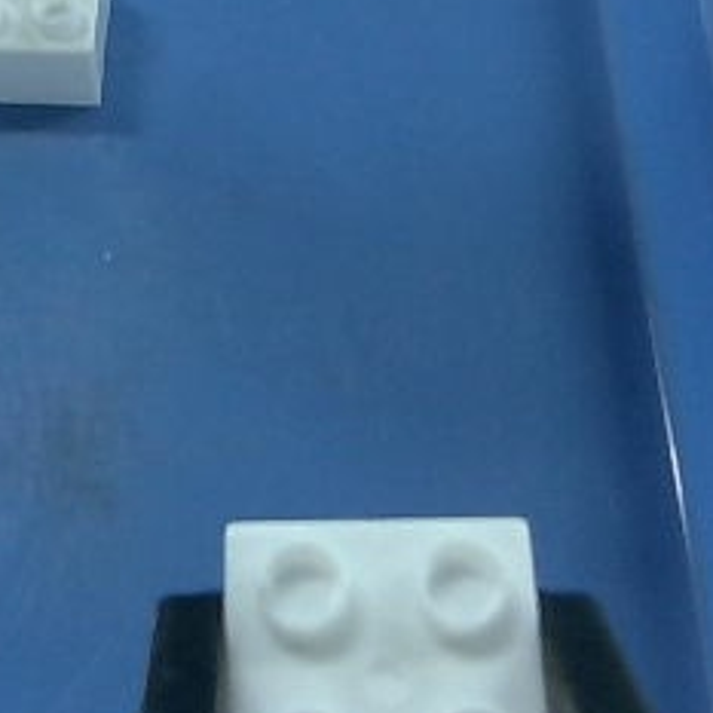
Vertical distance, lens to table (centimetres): 24.9
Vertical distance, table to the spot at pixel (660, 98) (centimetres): 1.7
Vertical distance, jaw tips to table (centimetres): 8.4
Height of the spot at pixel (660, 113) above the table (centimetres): 1.6
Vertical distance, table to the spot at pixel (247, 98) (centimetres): 0.0
